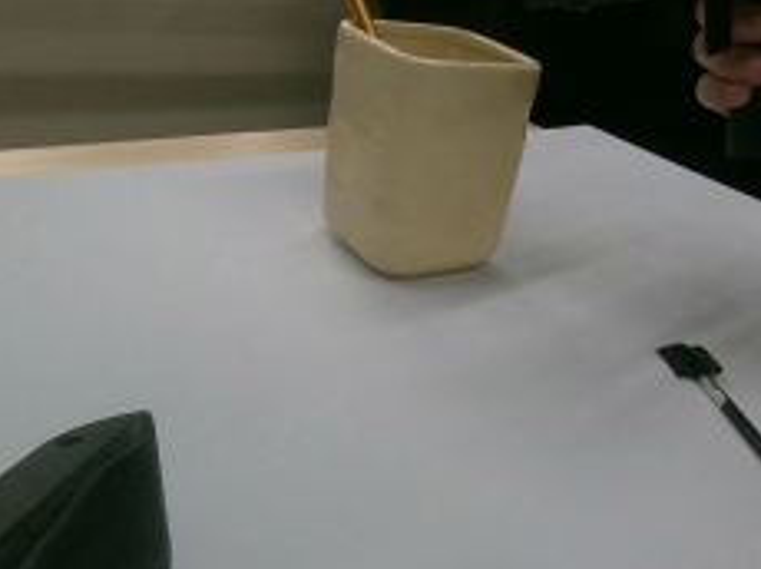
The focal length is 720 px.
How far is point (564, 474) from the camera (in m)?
0.27
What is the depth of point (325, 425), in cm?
27.4
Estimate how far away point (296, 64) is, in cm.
165.5
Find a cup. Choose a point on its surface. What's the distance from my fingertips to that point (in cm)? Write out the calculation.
Where the fingertips would meet: pixel (492, 438), depth ≈ 11.4 cm
Cup: pixel (431, 84), depth ≈ 31.6 cm
Ahead = object depth - fingertip depth = 31.6 - 11.4 = 20.2 cm
Right of the fingertips ≈ -0.9 cm
Down from the fingertips ≈ -14.3 cm
Straight-line distance = √(ahead² + right² + down²) = √(20.2² + (-0.9)² + (-14.3)²) = 24.8 cm
